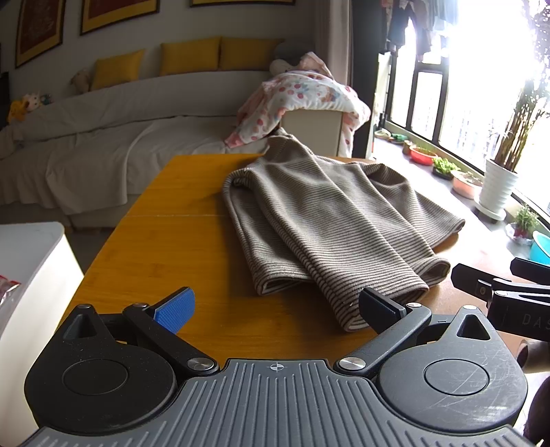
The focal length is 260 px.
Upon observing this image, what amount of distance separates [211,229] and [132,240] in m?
0.10

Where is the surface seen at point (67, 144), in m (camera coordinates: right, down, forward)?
(-1.173, -0.468, 1.045)

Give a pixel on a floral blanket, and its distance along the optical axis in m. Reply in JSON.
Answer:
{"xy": [309, 96], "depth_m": 0.804}

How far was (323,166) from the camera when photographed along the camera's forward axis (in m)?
0.43

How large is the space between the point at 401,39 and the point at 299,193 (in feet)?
8.87

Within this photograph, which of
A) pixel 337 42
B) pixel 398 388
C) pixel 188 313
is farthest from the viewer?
pixel 337 42

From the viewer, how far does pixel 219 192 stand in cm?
39.2

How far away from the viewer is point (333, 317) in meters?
0.20

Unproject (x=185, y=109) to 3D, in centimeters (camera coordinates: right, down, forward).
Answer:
(-54.5, -71.7, 138.3)

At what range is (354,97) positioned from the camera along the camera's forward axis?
34.62 inches

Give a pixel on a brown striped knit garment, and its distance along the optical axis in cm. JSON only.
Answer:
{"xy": [330, 220], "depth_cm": 28.9}

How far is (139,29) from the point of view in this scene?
3.912 ft

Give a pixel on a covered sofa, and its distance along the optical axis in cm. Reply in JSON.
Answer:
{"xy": [120, 138], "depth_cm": 100.1}

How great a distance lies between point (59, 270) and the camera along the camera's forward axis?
1.442 ft

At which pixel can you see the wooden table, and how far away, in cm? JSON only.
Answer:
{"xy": [165, 241], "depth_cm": 28.3}

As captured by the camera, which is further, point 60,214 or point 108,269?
point 60,214

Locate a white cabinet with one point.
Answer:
(31,275)

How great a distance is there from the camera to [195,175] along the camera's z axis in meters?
0.45

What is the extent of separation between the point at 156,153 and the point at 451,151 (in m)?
2.94

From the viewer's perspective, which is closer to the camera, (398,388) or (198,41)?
(398,388)

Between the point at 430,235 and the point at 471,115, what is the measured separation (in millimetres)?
2722

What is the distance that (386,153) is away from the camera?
104.80 inches
